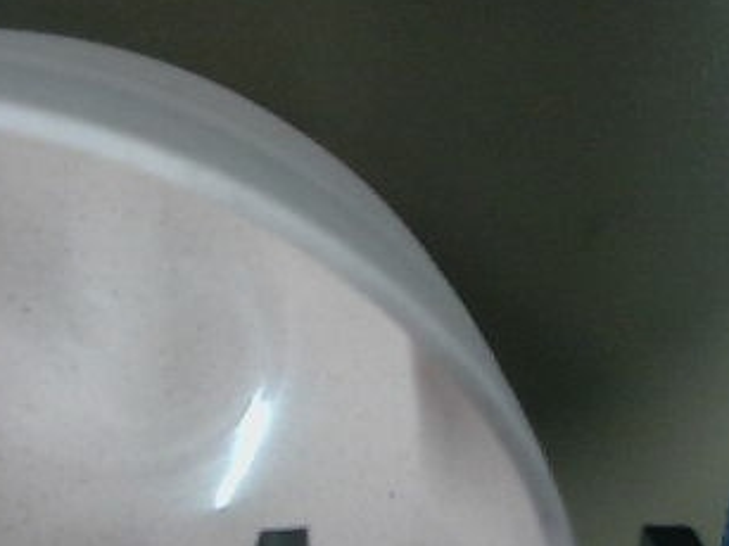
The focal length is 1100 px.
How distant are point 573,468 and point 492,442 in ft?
0.301

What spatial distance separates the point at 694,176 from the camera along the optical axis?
0.173 metres

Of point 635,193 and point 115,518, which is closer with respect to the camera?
point 635,193

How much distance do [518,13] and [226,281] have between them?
0.210 ft

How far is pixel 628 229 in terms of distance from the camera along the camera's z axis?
17.8 centimetres

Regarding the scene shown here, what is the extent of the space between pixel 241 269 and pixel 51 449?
5.1cm

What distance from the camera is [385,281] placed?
10.5 centimetres

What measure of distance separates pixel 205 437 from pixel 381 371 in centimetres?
3.9

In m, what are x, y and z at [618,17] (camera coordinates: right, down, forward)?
(0.038, -0.038, 0.159)

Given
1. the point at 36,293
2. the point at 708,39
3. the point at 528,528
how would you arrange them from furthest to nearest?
1. the point at 36,293
2. the point at 708,39
3. the point at 528,528

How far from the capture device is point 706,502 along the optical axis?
21.0 cm

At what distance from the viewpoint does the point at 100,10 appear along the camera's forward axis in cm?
16.2

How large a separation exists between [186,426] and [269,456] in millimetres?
16

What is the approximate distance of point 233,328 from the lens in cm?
18.6

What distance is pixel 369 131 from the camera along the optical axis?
0.171 metres

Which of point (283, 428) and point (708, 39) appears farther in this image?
point (283, 428)

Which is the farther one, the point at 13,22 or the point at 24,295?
the point at 24,295

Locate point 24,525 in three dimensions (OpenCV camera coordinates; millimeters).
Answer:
(-60, 44, 200)

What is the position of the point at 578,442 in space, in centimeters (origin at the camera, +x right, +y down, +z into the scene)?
(3.9, 3.1, 20.3)

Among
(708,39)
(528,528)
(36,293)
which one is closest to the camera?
(528,528)

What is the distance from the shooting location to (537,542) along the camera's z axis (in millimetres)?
126

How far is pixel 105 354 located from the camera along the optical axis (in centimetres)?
19.0
